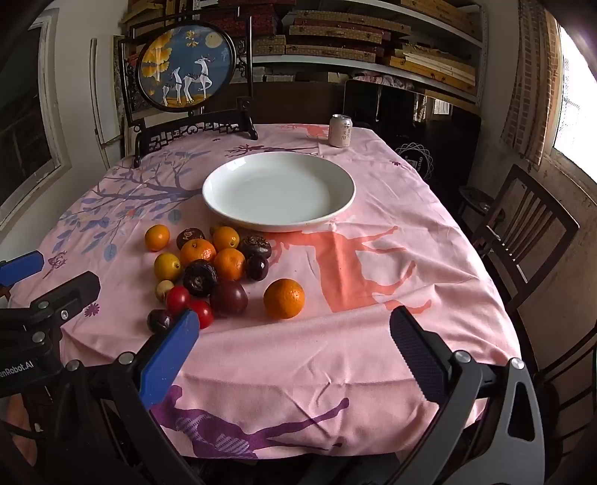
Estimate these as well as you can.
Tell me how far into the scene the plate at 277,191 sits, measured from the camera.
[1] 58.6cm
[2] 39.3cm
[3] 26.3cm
2
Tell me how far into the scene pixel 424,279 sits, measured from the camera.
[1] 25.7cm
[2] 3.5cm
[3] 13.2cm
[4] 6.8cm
1
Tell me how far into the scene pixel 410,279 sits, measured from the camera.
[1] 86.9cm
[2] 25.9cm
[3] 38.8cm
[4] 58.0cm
2
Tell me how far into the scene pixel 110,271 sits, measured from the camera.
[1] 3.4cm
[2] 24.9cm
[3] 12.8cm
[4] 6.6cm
2
